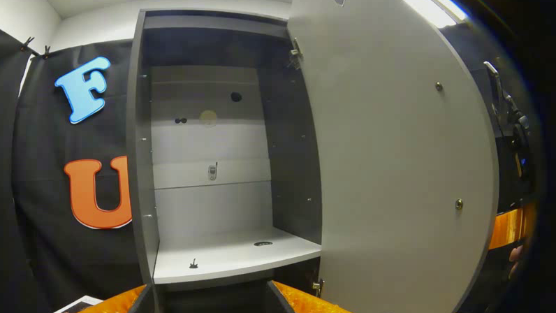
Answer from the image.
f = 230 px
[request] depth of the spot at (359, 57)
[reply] around 0.347m
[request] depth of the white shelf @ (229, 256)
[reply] around 0.387m
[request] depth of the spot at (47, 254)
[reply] around 0.407m
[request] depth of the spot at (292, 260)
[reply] around 0.381m
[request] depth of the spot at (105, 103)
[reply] around 0.669m
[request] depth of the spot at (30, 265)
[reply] around 0.326m
